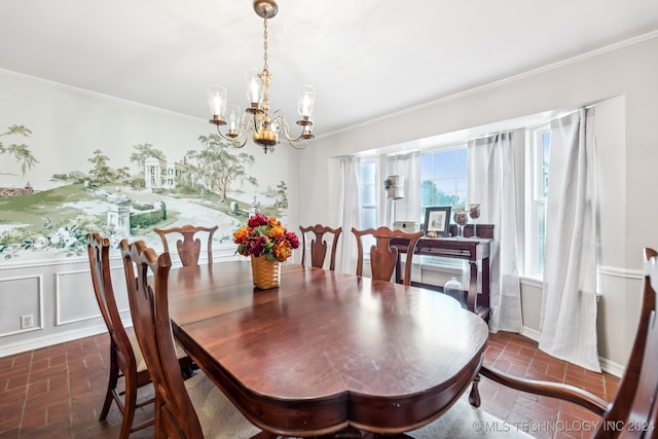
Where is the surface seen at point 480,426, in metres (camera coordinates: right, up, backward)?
(0.54, -0.73, -0.97)

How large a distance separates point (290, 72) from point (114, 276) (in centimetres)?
287

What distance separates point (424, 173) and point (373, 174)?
771mm

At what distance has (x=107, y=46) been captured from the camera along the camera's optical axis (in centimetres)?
209

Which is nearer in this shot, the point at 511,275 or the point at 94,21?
the point at 94,21

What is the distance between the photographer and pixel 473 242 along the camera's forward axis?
2756 millimetres

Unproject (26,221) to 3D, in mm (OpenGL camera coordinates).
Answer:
(-2853, -19, -2576)

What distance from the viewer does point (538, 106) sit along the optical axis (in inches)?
95.3

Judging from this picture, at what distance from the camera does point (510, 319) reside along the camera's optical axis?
289 centimetres

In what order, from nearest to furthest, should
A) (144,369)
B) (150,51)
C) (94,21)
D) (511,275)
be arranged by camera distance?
(144,369) → (94,21) → (150,51) → (511,275)

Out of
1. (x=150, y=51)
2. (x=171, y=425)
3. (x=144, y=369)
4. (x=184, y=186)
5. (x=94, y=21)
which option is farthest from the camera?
(x=184, y=186)

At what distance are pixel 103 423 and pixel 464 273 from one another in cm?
336

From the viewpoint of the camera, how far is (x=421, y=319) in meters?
1.20

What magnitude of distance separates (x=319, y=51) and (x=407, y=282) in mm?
1884

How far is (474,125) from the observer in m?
2.81

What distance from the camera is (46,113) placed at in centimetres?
267

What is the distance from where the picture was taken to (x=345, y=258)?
4.20 m

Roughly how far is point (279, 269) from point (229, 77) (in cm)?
194

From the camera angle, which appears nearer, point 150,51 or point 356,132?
point 150,51

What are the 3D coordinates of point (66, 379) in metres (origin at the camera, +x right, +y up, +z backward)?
(-2.02, -1.24, -2.11)

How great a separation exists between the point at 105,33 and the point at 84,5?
10.1 inches

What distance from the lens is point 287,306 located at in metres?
1.37
